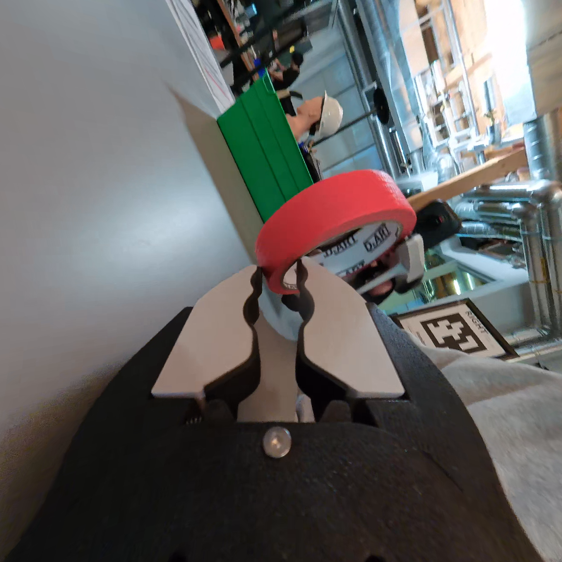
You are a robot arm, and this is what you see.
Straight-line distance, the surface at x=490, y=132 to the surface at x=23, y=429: 351.1 centimetres.
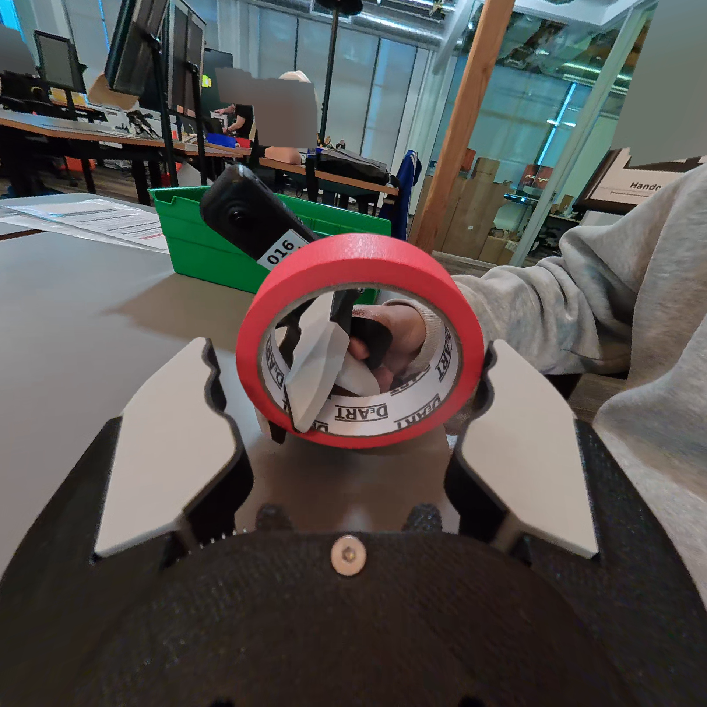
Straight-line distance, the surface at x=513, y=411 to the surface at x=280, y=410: 9.1 centimetres.
